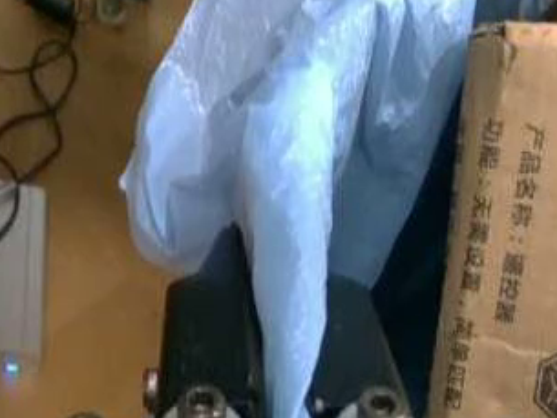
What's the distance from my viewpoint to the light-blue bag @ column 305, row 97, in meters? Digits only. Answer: 0.108
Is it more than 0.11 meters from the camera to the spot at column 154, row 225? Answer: yes
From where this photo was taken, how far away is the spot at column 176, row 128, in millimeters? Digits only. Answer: 147
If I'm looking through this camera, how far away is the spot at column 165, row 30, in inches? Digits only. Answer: 54.7
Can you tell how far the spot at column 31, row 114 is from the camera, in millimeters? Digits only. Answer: 1083
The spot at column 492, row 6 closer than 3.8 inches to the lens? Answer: no
